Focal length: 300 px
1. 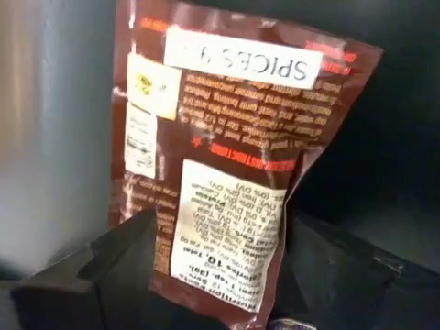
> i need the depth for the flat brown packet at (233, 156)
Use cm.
Around 8.5 centimetres.
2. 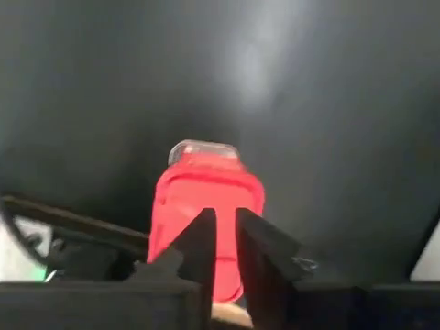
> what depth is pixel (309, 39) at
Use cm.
About 19.4 centimetres.
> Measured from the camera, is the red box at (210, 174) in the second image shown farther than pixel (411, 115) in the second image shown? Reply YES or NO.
NO
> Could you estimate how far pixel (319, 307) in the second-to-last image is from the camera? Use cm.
The depth is 8.4 centimetres.
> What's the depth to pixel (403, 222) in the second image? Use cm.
It's 23.0 centimetres away.
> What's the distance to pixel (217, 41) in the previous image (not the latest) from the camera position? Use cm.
Pixel (217, 41) in the previous image (not the latest) sits about 7.4 centimetres away.
